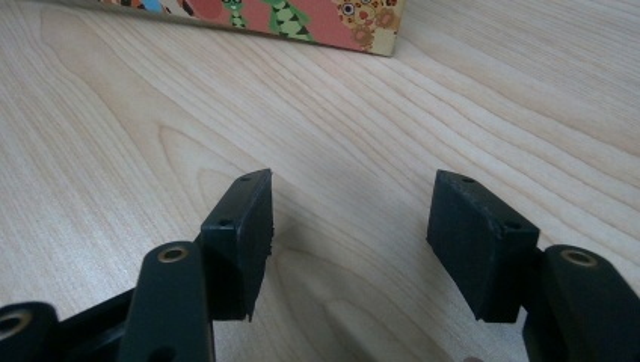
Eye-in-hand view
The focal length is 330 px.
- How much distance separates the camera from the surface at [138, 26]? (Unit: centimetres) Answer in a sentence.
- The distance from the camera to the surface at [138, 26] is 17.9 cm.
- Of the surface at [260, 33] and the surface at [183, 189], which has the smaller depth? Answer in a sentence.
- In this photo, of the surface at [260, 33] and the surface at [183, 189], the one closer to the camera is the surface at [183, 189].
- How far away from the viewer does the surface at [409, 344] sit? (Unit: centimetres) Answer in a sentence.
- In this image, the depth of the surface at [409, 344] is roughly 9.5 cm.
